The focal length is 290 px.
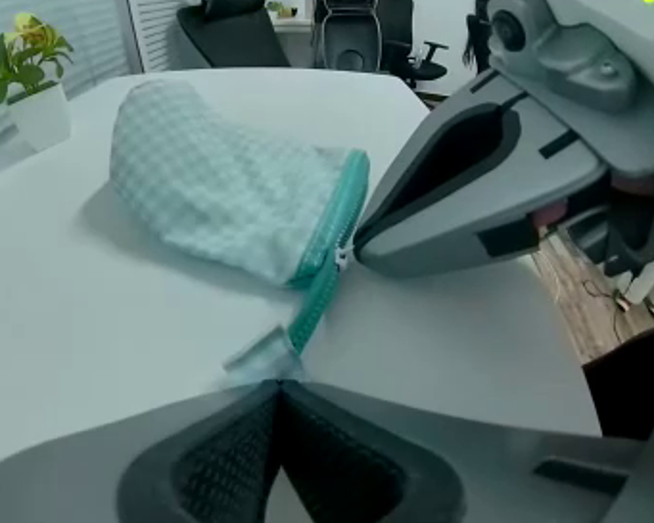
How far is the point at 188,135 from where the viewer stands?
0.537 ft

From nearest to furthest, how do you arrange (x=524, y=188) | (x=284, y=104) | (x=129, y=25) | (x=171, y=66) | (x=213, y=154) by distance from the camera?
(x=524, y=188) < (x=213, y=154) < (x=284, y=104) < (x=129, y=25) < (x=171, y=66)

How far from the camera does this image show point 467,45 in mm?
2147

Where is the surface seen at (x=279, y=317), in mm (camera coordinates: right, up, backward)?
(-23, -27, -137)

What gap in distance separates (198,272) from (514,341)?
0.175 meters

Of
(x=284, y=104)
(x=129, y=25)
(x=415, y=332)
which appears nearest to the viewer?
(x=415, y=332)

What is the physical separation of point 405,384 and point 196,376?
0.091 m

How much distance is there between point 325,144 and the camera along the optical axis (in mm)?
257

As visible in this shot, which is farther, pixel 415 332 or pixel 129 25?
pixel 129 25

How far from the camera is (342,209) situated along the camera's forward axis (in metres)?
0.174

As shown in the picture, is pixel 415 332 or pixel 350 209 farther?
pixel 350 209

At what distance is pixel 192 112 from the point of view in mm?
176

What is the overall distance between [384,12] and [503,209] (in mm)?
2711

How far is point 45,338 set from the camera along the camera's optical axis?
0.103 metres

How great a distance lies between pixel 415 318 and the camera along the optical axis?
0.484ft

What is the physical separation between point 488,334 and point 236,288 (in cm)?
13.5

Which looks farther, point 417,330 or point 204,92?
point 204,92

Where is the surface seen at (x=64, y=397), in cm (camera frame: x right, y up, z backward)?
(-11.3, -6.4, -9.0)

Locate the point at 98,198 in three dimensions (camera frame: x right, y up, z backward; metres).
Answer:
(-0.176, 0.048, -0.177)

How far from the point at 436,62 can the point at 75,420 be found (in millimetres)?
3170

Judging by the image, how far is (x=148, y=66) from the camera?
1.819 feet

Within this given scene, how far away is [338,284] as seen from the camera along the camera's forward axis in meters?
0.156

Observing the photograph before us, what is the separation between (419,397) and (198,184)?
0.536 ft
